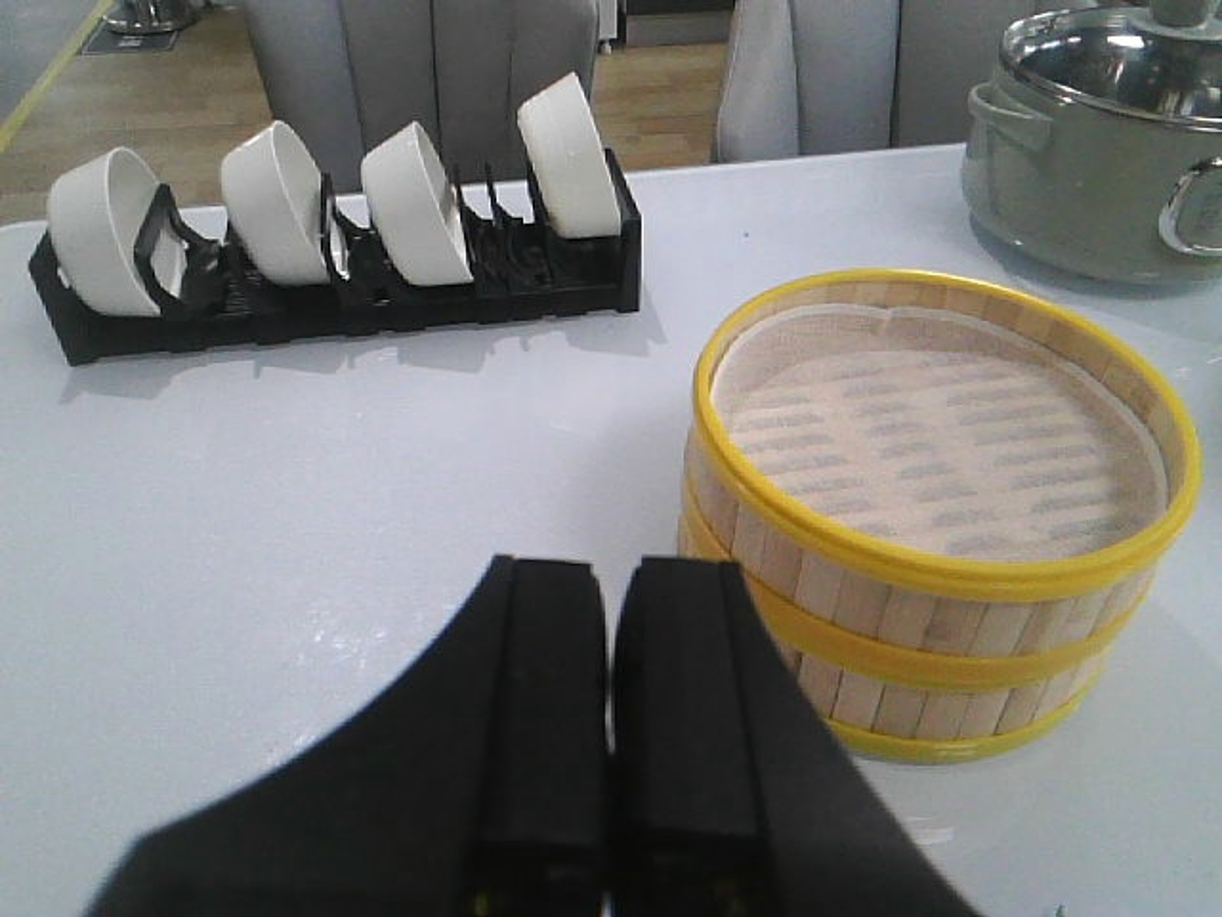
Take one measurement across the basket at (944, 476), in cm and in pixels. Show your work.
Real span ≈ 20.4 cm
Edge pixels: (696, 376), (1123, 622)
Span in pixels = sqrt((1123 - 696)^2 + (622 - 376)^2) = 493 px
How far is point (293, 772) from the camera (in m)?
0.072
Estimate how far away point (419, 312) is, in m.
0.678
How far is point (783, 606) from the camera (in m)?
0.403
